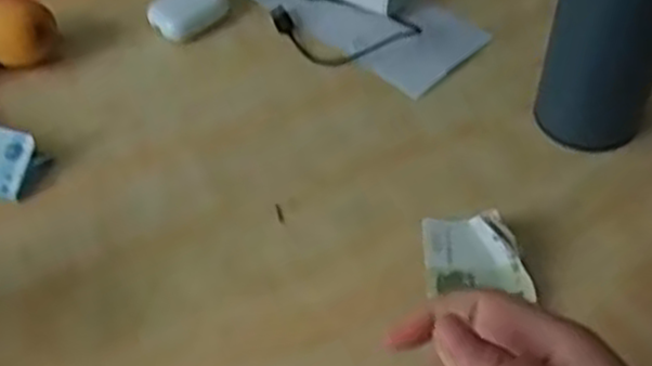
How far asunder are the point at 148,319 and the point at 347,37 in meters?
0.27

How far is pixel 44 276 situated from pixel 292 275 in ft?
0.49

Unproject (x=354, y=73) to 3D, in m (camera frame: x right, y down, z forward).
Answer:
(0.021, -0.079, 0.603)

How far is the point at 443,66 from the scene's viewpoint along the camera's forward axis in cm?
61.1

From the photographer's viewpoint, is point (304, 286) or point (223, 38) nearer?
point (304, 286)

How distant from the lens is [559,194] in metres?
0.53

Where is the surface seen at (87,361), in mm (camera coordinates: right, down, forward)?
(-135, 101, 474)

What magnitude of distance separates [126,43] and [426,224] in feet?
0.91

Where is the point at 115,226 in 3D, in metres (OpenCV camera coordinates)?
(-0.132, 0.028, 0.526)

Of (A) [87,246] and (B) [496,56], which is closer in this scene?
(A) [87,246]

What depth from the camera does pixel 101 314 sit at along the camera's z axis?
49.0cm

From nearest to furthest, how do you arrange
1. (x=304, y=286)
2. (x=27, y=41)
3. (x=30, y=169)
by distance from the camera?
(x=304, y=286) → (x=30, y=169) → (x=27, y=41)

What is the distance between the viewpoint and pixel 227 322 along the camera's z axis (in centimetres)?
48.8

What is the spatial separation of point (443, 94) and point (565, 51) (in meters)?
0.10

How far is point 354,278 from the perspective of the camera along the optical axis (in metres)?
0.50

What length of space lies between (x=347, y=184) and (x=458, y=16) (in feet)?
0.60

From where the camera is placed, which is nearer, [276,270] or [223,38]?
[276,270]

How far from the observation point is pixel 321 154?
0.56 metres

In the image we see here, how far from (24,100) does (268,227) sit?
217mm

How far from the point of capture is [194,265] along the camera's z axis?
507 mm

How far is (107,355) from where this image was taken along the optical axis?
1.565ft

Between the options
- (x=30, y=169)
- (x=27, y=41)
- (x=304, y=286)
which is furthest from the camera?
(x=27, y=41)

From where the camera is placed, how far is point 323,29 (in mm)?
641
